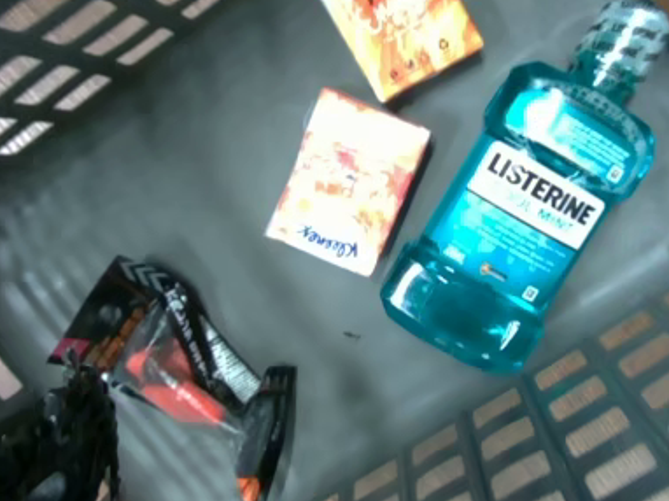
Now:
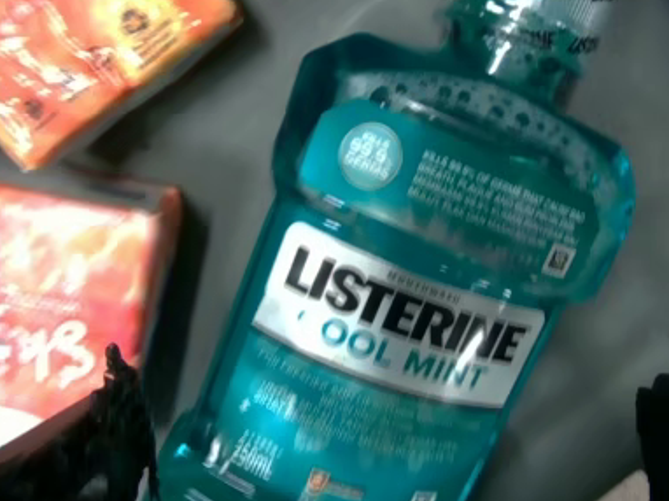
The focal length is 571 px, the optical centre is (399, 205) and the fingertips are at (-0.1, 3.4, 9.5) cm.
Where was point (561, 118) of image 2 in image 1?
[623, 109]
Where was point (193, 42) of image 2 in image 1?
[463, 56]
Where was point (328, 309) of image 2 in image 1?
[506, 182]
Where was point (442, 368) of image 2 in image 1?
[553, 219]
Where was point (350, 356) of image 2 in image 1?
[512, 206]
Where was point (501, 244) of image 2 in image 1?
[590, 160]
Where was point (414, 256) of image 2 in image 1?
[550, 161]
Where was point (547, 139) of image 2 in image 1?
[615, 116]
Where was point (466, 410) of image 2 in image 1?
[560, 245]
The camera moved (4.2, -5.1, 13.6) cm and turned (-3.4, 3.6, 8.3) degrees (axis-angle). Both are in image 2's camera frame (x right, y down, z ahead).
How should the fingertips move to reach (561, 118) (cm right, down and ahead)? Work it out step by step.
Same point in image 1: (623, 109)
Lens distortion: small
Corrected for the turn = (623, 109) rotated by (3.4, -3.6, -8.3) degrees = (567, 48)
Disparity in y = 48 - 118 = -70 px
Pixels from centre = 48 - 205 = -157 px
Depth = (focal length × move down - pixels from centre × move ahead) / disparity = (571 × (-5.1) - (-157) × 13.6) / (-70) = (-2912.1 - (-2135.2)) / (-70) = -776.9 / (-70) = 11.1 cm
Right of the camera = (x - centre x) × depth / focal length = (561 - 399) × 11.1 / 571 = 3.1 cm
Down from the camera = (y - centre y) × depth / focal length = (118 - 205) × 11.1 / 571 = -1.7 cm
Offset = (right, down, depth) - fingertips = (3.1, -1.7, 11.1) - (-0.1, 3.4, 9.5) = (3.2, -5.1, 1.6) cm
Is that point where the fingertips would close? no
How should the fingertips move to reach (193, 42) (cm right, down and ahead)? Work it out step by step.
Same point in image 1: (463, 56)
Lens distortion: small
Corrected for the turn = (463, 56) rotated by (3.4, -3.6, -8.3) degrees = (403, 15)
Disparity in x = 403 - 193 = 210 px
Pixels from centre = 403 - 399 = 4 px
Depth = (focal length × move right - pixels from centre × move ahead) / disparity = (571 × 4.2 - 4 × 13.6) / 210 = (2398.2 - 54.4) / 210 = 2343.8 / 210 = 11.2 cm
Right of the camera = (x - centre x) × depth / focal length = (193 - 399) × 11.2 / 571 = -4.0 cm
Down from the camera = (y - centre y) × depth / focal length = (42 - 205) × 11.2 / 571 = -3.2 cm
Offset = (right, down, depth) - fingertips = (-4.0, -3.2, 11.2) - (-0.1, 3.4, 9.5) = (-3.9, -6.6, 1.7) cm
Is that point where the fingertips would close? no
